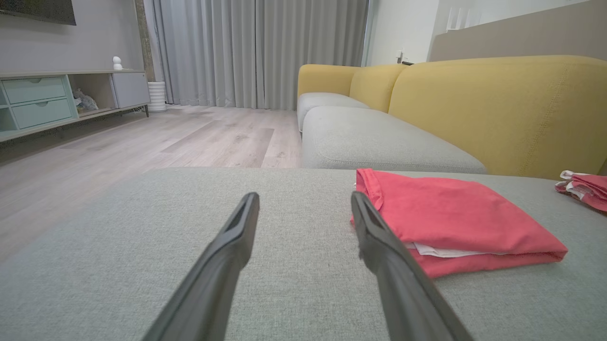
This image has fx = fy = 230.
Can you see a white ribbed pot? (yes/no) yes
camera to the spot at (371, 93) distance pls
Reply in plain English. 199 cm.
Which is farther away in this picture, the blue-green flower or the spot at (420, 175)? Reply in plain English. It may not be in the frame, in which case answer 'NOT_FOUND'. NOT_FOUND
